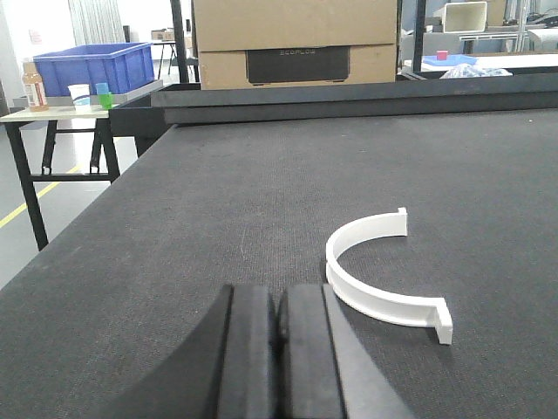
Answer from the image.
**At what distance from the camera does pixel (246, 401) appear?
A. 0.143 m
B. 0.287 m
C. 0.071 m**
C. 0.071 m

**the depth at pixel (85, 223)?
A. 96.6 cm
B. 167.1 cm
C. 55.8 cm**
C. 55.8 cm

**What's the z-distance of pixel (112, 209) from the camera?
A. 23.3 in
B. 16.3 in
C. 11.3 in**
A. 23.3 in

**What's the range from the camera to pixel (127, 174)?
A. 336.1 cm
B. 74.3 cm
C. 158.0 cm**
B. 74.3 cm

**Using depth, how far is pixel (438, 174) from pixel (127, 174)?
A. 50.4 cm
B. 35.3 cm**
A. 50.4 cm

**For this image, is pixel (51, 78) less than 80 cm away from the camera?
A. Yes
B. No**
B. No

